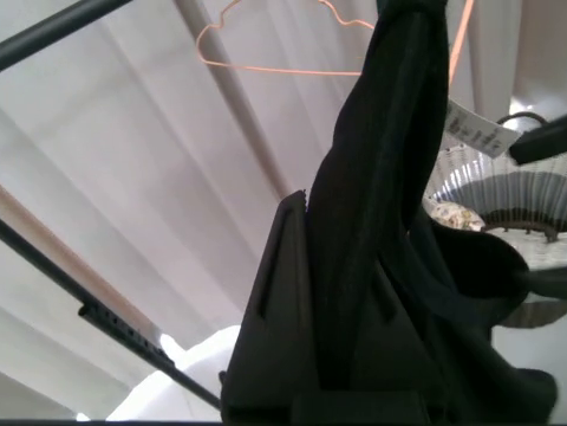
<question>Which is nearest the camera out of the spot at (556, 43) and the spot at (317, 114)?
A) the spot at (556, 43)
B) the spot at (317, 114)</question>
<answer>B</answer>
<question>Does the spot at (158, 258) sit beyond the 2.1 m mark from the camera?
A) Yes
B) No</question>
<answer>B</answer>
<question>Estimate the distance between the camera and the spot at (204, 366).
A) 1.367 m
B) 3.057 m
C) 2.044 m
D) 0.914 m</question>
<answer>A</answer>
